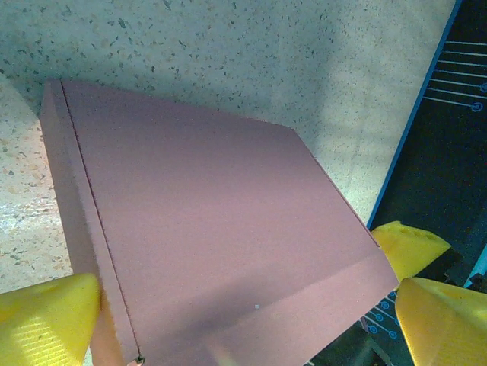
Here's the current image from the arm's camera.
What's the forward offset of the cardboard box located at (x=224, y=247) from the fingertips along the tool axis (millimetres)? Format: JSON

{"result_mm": 36}

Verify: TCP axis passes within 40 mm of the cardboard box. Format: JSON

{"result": true}

